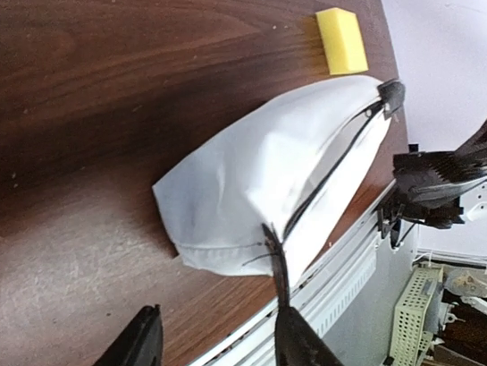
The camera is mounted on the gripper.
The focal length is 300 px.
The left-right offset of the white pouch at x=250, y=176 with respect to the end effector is 1.4 cm to the right.
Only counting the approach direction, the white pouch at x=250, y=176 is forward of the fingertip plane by 6.1 cm.
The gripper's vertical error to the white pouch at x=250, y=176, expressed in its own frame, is 2.5 cm up.
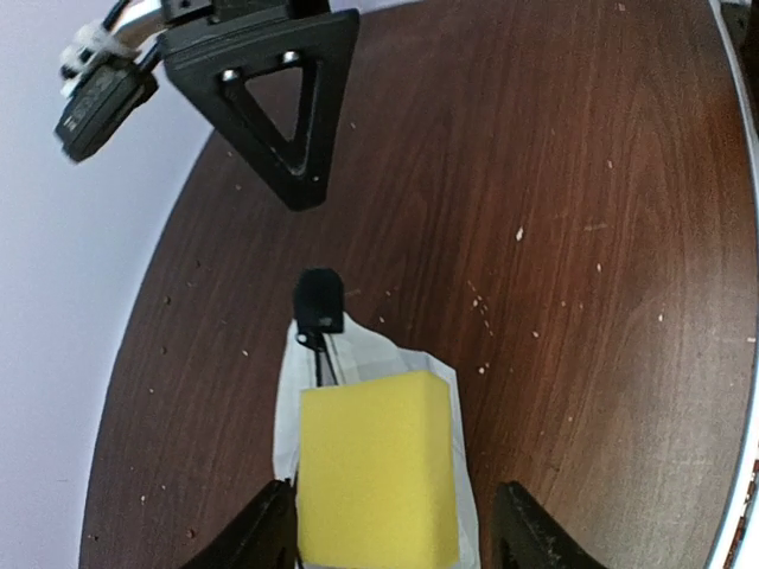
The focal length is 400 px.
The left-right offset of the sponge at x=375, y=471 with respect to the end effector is 0.8 cm to the left.
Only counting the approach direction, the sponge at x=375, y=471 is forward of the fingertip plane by 4.9 cm.
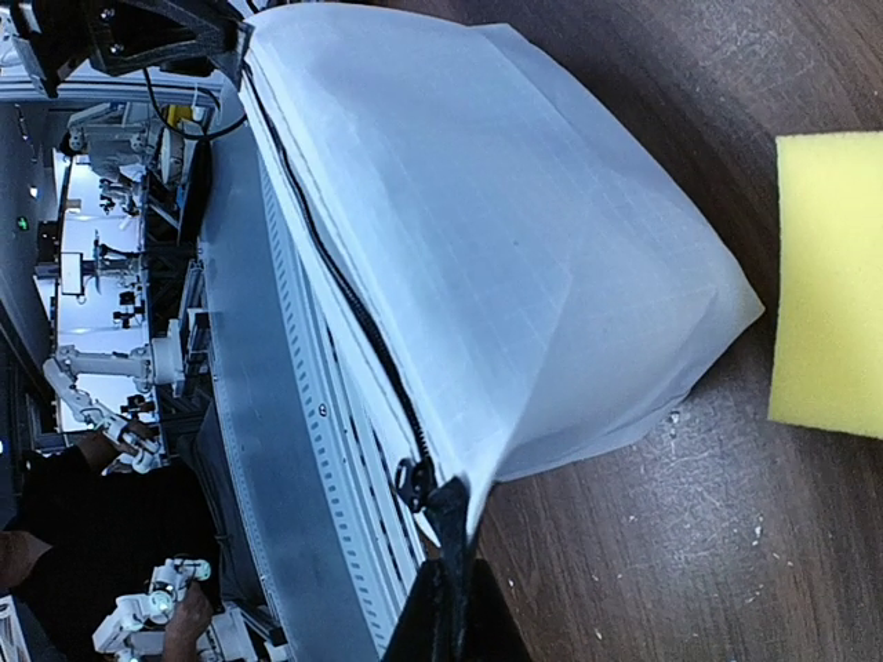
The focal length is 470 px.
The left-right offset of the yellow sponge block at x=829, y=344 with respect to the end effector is 8.5 cm to the right.
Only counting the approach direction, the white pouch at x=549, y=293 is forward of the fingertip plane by 1.8 cm.
